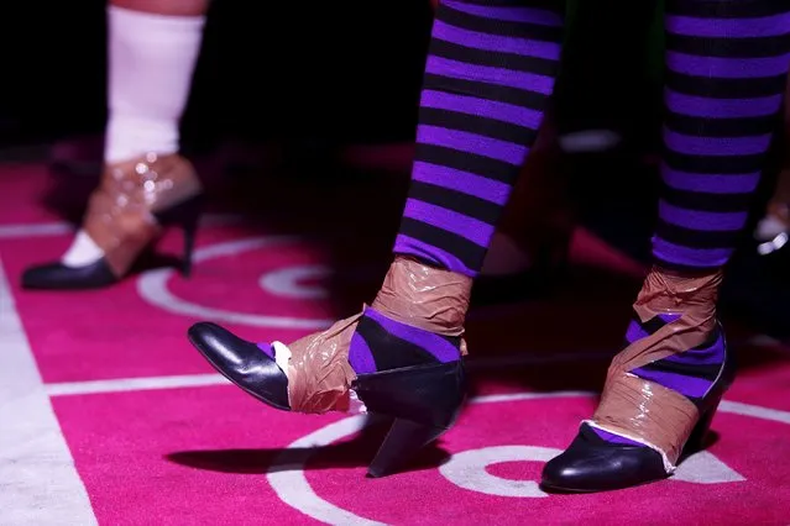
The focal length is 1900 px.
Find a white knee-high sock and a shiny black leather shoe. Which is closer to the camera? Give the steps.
White knee-high sock: pixel (144, 93), depth: about 234.5 cm
Shiny black leather shoe: pixel (378, 392), depth: about 164.6 cm
Depths: 164.6 < 234.5
Closer to the camera: shiny black leather shoe
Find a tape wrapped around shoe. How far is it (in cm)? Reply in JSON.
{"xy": [674, 337], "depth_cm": 168.8}
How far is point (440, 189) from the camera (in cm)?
165.9
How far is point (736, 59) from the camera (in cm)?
161.6
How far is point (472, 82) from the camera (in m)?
1.658
